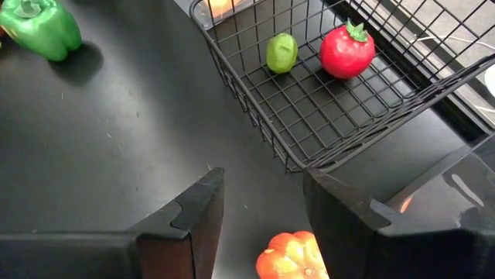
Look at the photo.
(1) On the screen, to get to the red tomato at (348, 45), which vertical direction does the orange pumpkin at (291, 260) need to take?
Solution: up
(2) Seen in this image, does the gripper lie right or left of the red tomato at (348, 45)?
Solution: left
(3) The orange pumpkin moves left: farther from gripper? Write 1 for yes and 0 for no.
Solution: 0
(4) Moving 7.2 inches along the pointing direction, do the gripper's fingertips undershoot the orange pumpkin? Write 1 for yes and 0 for no.
Solution: 0
